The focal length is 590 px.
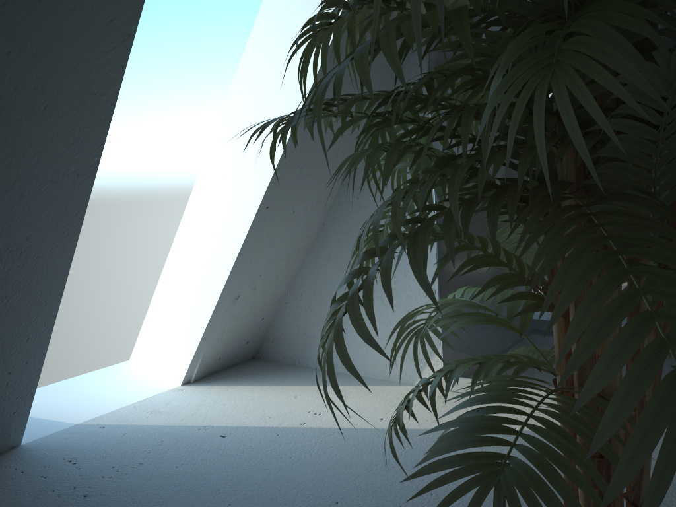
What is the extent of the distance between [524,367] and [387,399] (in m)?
1.49

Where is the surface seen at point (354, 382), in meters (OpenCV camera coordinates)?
(0.07, 0.53, 2.39)

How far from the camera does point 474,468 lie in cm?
56

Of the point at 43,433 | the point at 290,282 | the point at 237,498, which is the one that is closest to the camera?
the point at 237,498

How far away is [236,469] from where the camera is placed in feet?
5.55

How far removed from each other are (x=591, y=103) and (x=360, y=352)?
6.82ft

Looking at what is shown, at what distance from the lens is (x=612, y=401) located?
0.42 meters

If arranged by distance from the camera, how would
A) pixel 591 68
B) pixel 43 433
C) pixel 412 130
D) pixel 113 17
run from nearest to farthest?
pixel 591 68 < pixel 412 130 < pixel 113 17 < pixel 43 433

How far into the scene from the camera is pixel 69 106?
1.33 metres

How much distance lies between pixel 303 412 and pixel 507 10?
1734mm

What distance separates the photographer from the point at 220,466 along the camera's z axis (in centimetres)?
172

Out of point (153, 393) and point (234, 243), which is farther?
point (153, 393)

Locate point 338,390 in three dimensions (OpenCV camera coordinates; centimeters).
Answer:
(0, 14, 61)

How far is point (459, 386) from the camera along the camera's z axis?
2180mm

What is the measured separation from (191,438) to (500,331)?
1114 mm

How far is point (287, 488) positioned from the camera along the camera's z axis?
157 centimetres

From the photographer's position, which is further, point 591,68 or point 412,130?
point 412,130

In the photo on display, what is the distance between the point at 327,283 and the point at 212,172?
679mm

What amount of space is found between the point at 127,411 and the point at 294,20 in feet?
5.07

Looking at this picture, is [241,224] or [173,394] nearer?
[241,224]

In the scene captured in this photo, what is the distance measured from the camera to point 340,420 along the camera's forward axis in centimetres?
200

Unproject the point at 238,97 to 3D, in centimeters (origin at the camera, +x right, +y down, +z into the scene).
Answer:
(-35, -55, 208)

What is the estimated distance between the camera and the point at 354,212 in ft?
7.80
